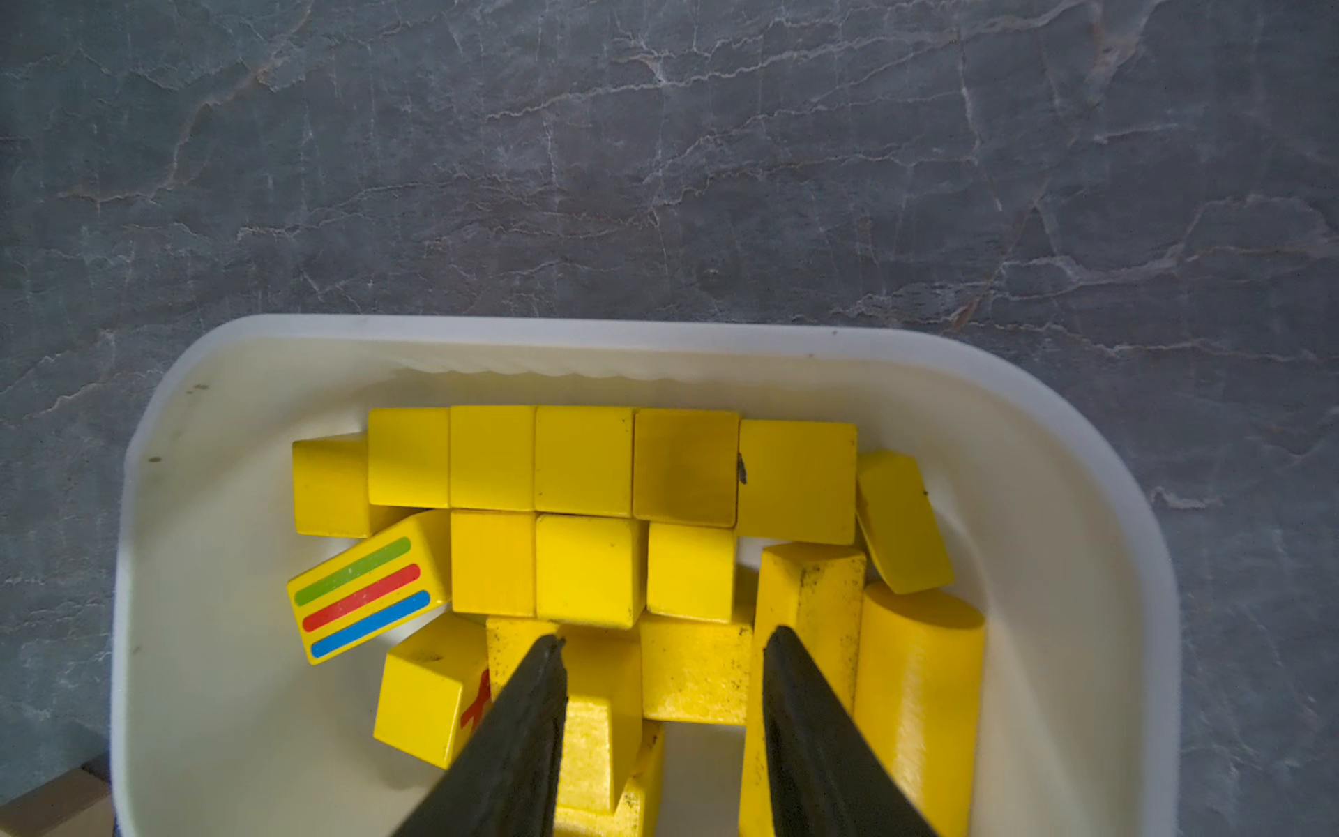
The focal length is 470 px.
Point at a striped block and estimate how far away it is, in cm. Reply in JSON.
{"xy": [383, 582], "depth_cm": 15.4}
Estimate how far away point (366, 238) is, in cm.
19.7
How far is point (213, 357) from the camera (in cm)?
13.0
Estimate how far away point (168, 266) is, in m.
0.221
